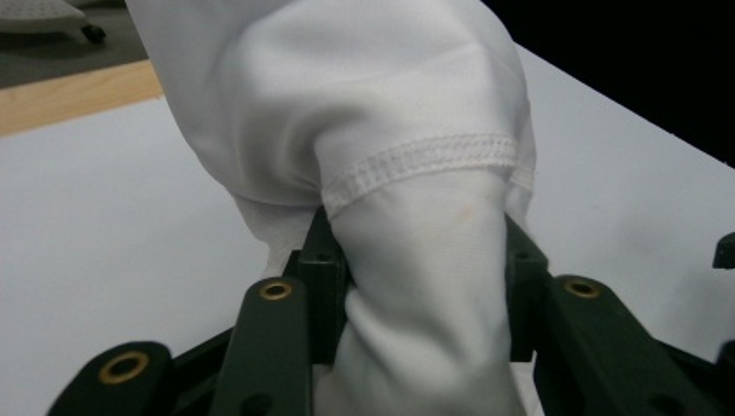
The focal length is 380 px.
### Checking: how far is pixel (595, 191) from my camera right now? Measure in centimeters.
about 30.3 cm

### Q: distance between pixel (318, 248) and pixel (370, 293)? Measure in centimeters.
about 1.5 cm

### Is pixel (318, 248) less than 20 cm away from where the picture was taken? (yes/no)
yes

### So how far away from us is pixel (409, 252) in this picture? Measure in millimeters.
about 69 mm

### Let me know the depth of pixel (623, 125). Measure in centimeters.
about 37.5 cm

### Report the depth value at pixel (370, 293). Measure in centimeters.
about 7.5 cm

